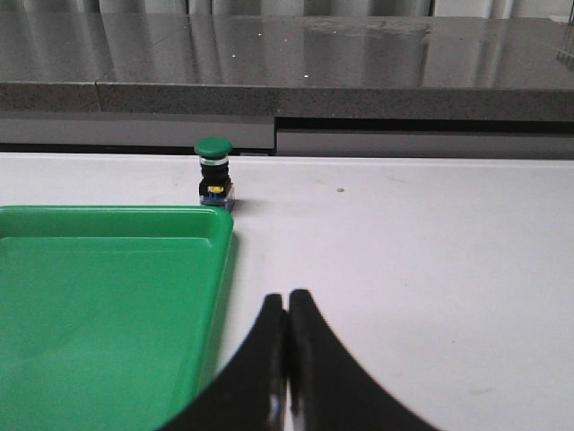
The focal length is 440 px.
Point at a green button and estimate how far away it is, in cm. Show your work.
Position in the image: (210, 147)
Endpoints: (195, 148), (231, 148)
Size in the image = 231 - 195 = 36 px
Actual size ≈ 3.6 cm
Depth = focal length × actual size / size in the image = 440 × 3.6 / 36 = 44.0 cm
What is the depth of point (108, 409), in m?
0.28
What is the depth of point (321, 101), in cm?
55.3
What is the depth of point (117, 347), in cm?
31.7
